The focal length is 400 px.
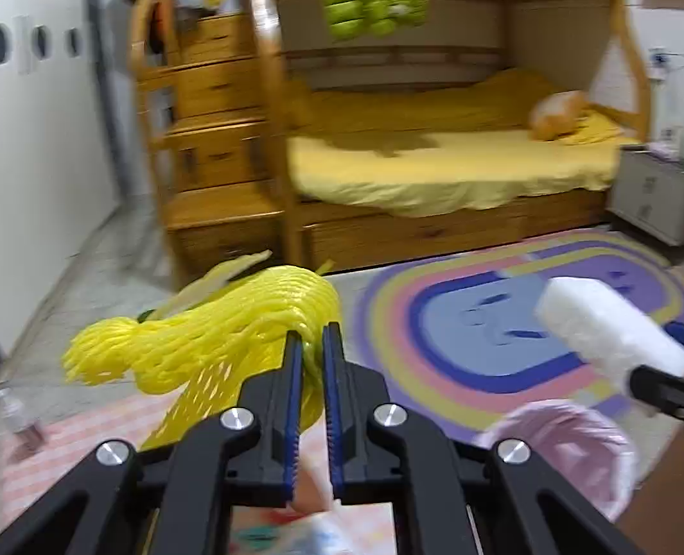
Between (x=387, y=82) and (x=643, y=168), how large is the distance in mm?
1802

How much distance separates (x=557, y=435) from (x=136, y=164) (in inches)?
109.26

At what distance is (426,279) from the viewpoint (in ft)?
4.647

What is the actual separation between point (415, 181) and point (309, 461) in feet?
3.798

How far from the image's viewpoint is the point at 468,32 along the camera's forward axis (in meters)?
2.446

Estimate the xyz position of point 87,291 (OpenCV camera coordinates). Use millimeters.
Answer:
(-1089, 79, 1449)

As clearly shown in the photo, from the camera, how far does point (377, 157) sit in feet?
4.952

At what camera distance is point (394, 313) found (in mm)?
1265

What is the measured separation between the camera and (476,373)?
1011mm

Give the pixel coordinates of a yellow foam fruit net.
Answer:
[209,344]

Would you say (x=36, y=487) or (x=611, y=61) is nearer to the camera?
(x=36, y=487)

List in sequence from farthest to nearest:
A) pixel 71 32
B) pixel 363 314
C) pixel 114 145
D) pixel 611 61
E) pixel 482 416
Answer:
pixel 114 145, pixel 611 61, pixel 71 32, pixel 363 314, pixel 482 416

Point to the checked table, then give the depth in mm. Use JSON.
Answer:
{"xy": [68, 446], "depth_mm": 358}

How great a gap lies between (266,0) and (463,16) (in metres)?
2.021

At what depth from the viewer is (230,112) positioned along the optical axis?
67.10 inches

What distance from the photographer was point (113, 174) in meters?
2.138

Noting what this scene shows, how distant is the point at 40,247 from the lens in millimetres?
1290

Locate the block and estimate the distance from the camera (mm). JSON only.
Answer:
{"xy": [611, 334], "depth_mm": 171}

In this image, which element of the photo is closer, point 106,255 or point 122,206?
point 106,255

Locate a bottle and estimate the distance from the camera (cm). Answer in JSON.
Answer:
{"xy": [17, 418], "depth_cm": 32.1}

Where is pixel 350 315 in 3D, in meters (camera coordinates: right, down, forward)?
(0.029, 0.122, 1.268)
